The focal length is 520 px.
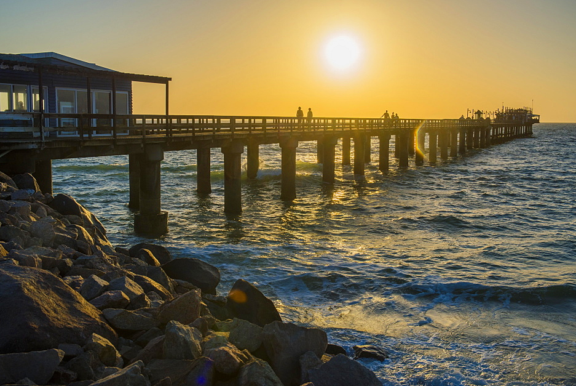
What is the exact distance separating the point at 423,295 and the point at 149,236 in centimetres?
993

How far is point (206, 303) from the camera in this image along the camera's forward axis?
369 inches

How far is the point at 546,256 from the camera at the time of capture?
56.8 feet

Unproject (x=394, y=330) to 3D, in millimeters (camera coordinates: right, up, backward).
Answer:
(2164, -2787, -10485)

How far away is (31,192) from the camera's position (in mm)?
11279

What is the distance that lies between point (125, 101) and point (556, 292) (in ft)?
54.5

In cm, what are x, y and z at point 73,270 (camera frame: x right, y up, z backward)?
(-322, -116, -773)

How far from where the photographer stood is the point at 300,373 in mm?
6903

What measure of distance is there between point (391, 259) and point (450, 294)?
3.26 m

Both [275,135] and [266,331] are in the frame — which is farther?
[275,135]

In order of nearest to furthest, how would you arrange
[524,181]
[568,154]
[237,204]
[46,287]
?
[46,287], [237,204], [524,181], [568,154]

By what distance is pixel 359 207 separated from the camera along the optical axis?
26.7m

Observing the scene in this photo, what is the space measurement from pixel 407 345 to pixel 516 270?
729 centimetres

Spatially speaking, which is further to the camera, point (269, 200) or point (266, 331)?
point (269, 200)

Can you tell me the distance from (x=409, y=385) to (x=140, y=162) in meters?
12.7

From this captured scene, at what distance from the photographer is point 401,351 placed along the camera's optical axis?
30.9 ft

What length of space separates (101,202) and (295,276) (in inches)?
680

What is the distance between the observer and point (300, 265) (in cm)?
1519

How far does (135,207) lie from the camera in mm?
24619

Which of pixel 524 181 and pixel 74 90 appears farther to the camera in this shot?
pixel 524 181

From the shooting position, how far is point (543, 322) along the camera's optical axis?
11.4 metres

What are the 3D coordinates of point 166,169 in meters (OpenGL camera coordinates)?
(-12.15, 2.34, -51.65)

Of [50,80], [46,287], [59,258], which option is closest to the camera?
[46,287]
